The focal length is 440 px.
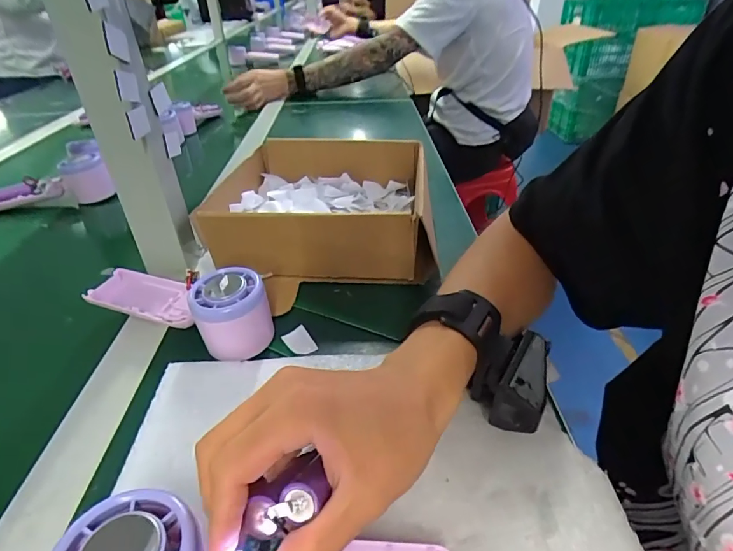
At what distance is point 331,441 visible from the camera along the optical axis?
0.18 meters

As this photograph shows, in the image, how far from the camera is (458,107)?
1.27 m

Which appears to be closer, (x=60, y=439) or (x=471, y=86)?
(x=60, y=439)

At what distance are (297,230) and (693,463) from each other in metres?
0.31

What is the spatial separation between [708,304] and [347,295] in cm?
27.0

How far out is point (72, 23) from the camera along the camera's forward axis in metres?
0.30

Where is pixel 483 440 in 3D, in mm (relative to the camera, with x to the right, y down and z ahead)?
(73, 102, 272)

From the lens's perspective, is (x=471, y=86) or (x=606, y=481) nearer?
(x=606, y=481)

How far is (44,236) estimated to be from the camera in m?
0.58

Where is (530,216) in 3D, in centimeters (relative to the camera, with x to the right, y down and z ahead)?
(12.6, -4.5, 33.6)

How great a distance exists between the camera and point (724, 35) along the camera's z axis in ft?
0.67

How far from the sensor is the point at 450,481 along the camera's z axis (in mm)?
252

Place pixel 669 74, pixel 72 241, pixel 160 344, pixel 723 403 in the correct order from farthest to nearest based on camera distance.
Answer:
pixel 72 241 > pixel 160 344 > pixel 669 74 > pixel 723 403

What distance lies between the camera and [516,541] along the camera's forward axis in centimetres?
22.5

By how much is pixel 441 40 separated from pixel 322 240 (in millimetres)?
924

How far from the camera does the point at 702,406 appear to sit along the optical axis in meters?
0.20

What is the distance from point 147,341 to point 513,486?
28.6cm

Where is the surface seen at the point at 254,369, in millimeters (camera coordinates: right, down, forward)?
(-83, 69, 326)

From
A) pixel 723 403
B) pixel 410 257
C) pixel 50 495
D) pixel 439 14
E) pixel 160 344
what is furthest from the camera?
pixel 439 14

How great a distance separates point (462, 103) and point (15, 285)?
1.13 metres

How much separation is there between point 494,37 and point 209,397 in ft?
3.91

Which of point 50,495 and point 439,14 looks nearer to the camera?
point 50,495

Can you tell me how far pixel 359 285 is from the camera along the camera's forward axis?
1.376 ft
